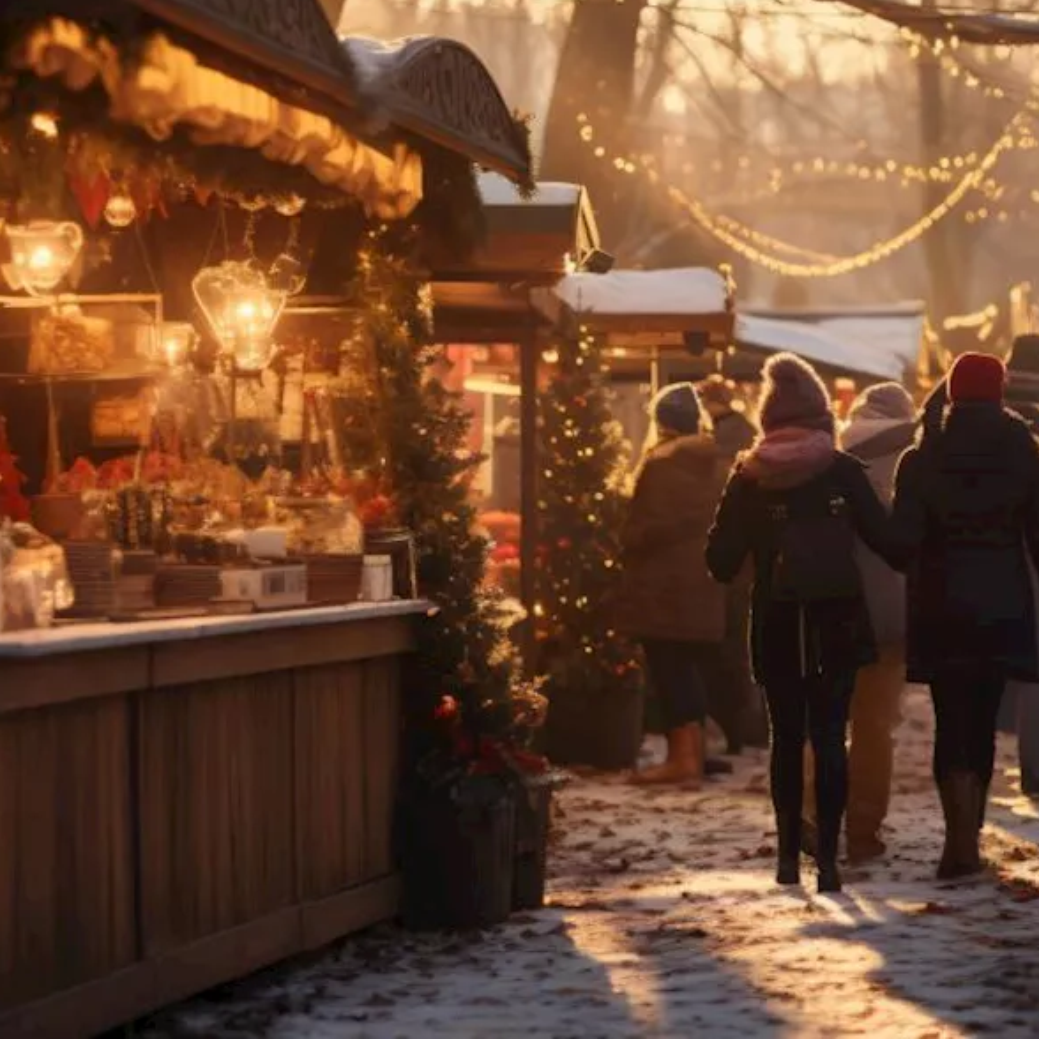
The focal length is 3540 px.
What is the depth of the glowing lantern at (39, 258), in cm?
1225.0
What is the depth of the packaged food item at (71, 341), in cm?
1308.6
